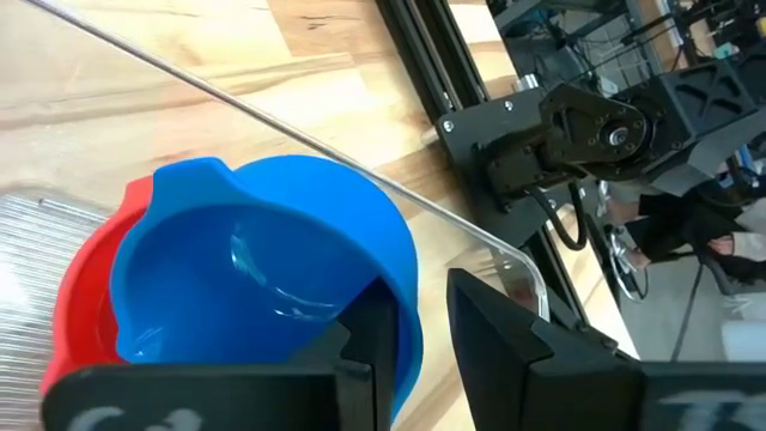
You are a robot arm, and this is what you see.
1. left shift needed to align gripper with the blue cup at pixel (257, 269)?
Yes
